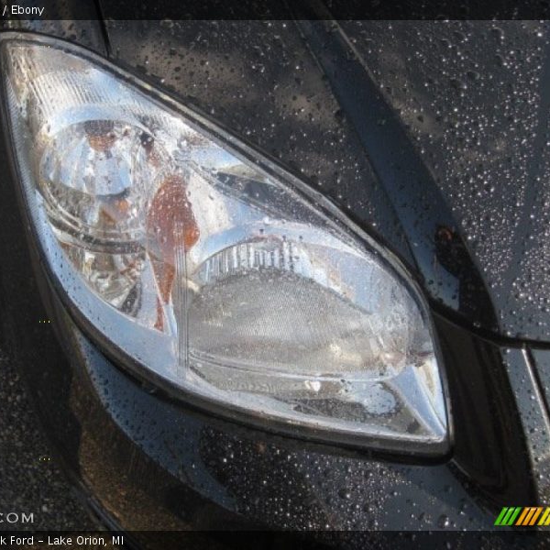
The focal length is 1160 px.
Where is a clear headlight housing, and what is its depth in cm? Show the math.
Location: (214, 262)
Endpoints: (1, 53), (441, 449)
Span in pixels = sqrt((441 - 1)^2 + (449 - 53)^2) = 592 px
Actual span: about 51.0 cm
Depth = focal length * actual span / span in pixels = 1160 * 51.0 / 592 = 99.9 cm
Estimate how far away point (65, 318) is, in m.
1.036
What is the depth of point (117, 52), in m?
1.030
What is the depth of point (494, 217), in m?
0.962
